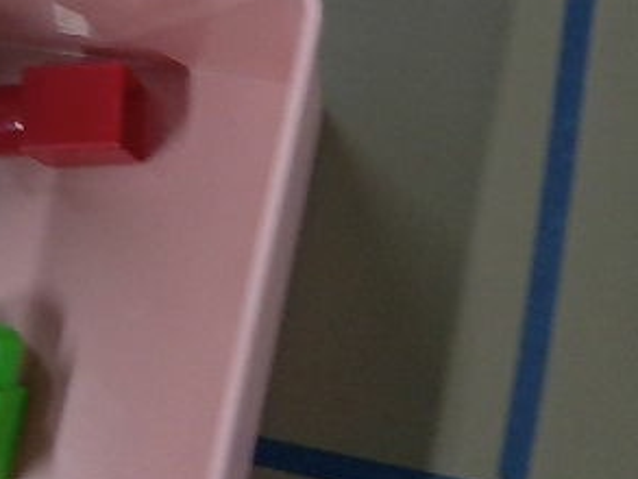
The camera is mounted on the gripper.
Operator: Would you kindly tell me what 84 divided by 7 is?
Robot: It is 12.
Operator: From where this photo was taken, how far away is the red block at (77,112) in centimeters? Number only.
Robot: 34.6
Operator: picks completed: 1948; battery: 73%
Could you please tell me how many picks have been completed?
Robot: 1948 picks
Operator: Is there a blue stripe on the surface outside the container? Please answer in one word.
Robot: Yes
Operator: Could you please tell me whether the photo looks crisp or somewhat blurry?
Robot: The photo looks somewhat soft and blurry.
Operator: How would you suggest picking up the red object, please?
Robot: Lower the gripper from above and close it gently on opposite sides of the red object, keeping clear of the container's walls.
